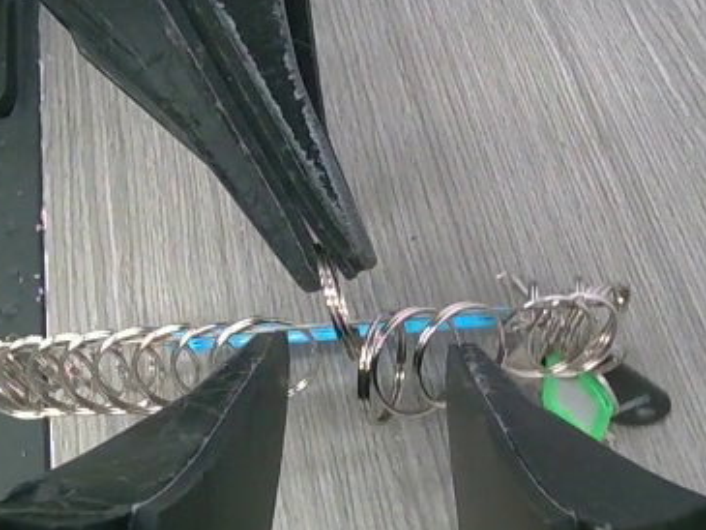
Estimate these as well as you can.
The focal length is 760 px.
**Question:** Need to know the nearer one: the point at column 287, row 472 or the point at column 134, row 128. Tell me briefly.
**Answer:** Closer: the point at column 287, row 472

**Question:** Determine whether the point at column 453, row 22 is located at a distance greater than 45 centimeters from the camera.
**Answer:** no

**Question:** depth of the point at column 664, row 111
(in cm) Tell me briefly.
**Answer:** Estimated at 29.0 centimeters.

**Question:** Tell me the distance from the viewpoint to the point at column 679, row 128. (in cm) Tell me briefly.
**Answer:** Roughly 28.5 centimeters.

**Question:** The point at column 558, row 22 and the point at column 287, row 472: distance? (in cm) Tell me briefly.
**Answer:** They're about 21.1 centimeters apart.

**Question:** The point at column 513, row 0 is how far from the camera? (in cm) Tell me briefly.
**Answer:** Maybe 32.3 centimeters.

